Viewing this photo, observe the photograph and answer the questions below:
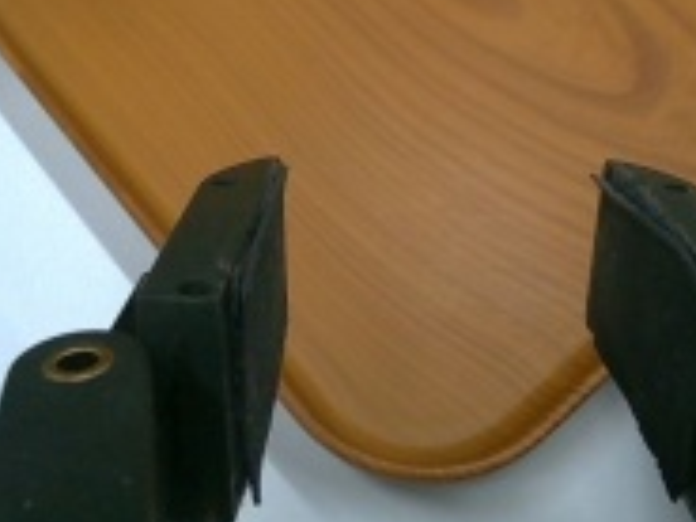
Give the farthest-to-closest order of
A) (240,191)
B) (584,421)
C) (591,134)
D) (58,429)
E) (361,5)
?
(361,5)
(591,134)
(584,421)
(240,191)
(58,429)

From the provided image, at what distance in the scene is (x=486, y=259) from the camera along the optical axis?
191 millimetres

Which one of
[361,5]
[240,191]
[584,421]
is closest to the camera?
[240,191]

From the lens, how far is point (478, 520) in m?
0.167

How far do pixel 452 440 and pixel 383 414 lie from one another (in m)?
0.015

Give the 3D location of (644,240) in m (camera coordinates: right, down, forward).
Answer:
(0.032, -0.002, 0.088)

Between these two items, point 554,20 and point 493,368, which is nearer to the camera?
point 493,368

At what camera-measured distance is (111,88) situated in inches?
8.44

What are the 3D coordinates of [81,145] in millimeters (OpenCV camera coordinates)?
(-64, -28, 197)

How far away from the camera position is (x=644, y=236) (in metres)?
0.088

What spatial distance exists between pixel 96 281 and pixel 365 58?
9.0 cm

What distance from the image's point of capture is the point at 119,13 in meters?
0.226

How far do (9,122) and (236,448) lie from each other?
6.39 inches

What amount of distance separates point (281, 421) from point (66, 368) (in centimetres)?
10.5

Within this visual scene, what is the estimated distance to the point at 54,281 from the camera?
19.2 cm

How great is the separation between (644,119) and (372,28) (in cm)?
7.7

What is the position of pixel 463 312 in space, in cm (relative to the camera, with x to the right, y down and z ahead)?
(2.6, 1.1, 18.5)

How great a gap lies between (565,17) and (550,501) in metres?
0.131

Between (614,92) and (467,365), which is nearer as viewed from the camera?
(467,365)

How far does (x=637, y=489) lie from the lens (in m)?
0.170

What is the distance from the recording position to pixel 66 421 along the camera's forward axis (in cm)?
6.6

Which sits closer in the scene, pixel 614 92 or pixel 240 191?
pixel 240 191

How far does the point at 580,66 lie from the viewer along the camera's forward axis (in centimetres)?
21.6
